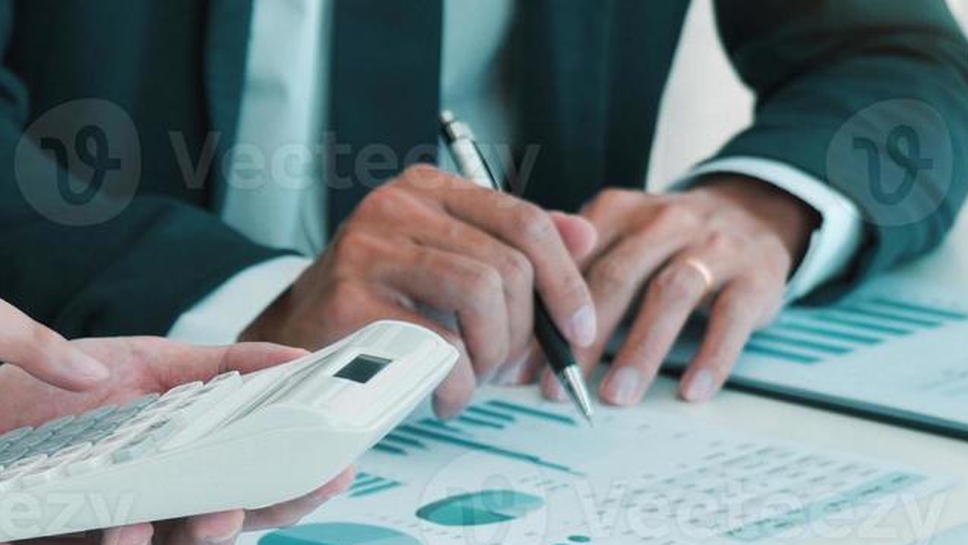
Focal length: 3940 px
Q1. What is the distance between the black pen @ (x=538, y=313) and the white calculator @ (x=180, y=449), measured point to point, in m? Answer in a sentence.
A1. It's about 0.34 metres.

Q2. The white calculator @ (x=180, y=449) or the black pen @ (x=538, y=313): which one is nearer the camera? Answer in a sentence.
A2. The white calculator is closer to the camera.

